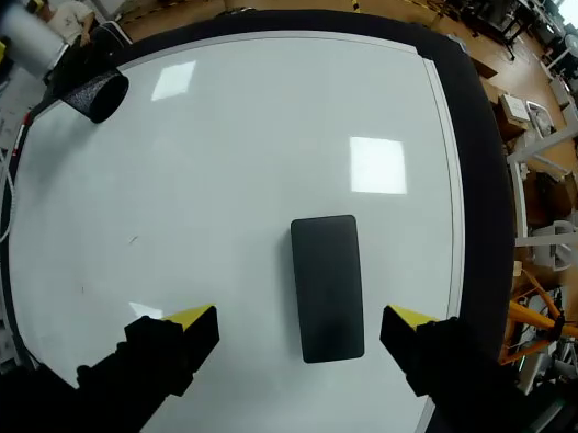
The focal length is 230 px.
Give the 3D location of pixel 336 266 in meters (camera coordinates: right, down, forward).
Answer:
(0.032, 0.034, 0.152)

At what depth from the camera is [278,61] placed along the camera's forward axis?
0.729ft

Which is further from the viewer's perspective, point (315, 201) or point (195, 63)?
point (195, 63)

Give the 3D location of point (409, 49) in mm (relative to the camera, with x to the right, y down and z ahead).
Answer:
(160, -229, 220)

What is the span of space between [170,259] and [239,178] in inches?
4.05

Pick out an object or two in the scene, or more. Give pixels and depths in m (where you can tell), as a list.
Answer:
- eraser [326,260]: 0.153 m
- black holder [95,93]
- whiteboard [237,159]: 0.208 m

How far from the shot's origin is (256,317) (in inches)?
7.46

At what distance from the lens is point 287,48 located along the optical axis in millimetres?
225

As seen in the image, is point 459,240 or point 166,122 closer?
point 459,240

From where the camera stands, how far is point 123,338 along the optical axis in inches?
7.59

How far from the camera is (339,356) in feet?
0.468

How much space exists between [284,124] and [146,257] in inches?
7.55

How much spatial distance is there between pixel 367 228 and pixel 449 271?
0.100 meters

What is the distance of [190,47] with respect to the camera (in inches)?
9.27

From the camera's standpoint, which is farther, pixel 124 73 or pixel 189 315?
pixel 124 73

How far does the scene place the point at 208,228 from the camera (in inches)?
7.93

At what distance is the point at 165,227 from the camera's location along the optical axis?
0.204 metres

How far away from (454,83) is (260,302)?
35.4 centimetres
